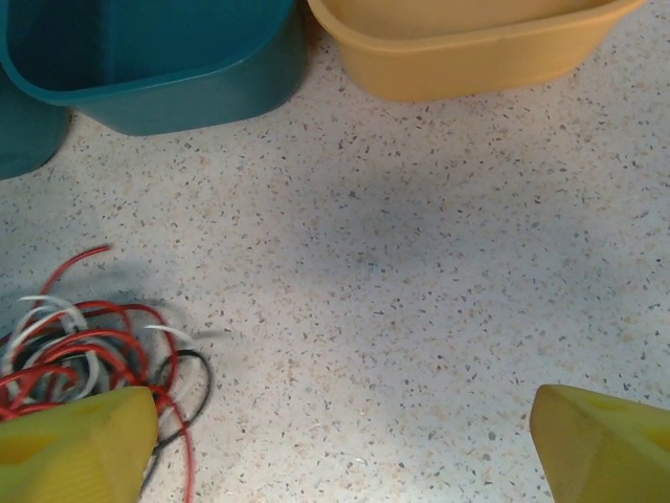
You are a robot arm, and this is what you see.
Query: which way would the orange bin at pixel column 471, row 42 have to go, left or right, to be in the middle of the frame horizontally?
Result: left
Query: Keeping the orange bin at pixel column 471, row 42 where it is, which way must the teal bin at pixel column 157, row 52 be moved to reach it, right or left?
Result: right
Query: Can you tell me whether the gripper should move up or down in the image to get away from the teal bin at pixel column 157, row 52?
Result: down
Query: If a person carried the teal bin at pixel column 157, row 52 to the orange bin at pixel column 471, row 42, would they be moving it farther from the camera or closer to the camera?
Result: closer
